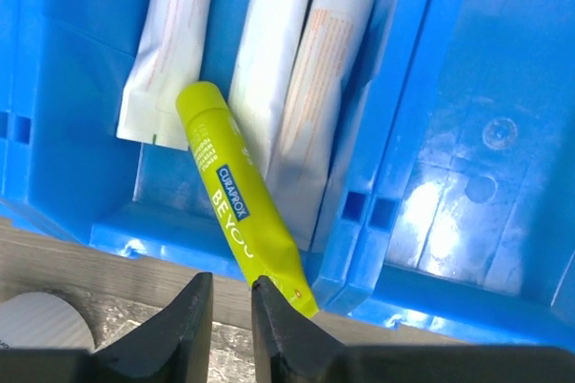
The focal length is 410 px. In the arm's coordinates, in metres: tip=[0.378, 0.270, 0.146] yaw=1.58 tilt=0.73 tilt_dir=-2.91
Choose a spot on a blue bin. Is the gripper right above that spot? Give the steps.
Blue bin: pixel (162, 243)
Where the gripper would land: (252, 253)
Error right in the picture ≈ -0.056 m
Error up in the picture ≈ -0.001 m
Picture right, in the arm's axes = (cos(yaw), sin(yaw)) = (cos(1.58), sin(1.58)) = (-0.009, 1.000)
Picture up, in the arm's axes = (-sin(yaw), cos(yaw)) = (-1.000, -0.009)
Move = error right · picture right + error up · picture up = -0.056 · (-0.009, 1.000) + (-0.001) · (-1.000, -0.009) = (0.002, -0.056) m
Goal = tip + move = (0.378, 0.270) + (0.002, -0.056) = (0.380, 0.214) m
Length of the move = √(0.002² + (-0.056)²) = 0.056 m
Lined up (within 0.02 m)? 0.056 ≥ 0.02, so no
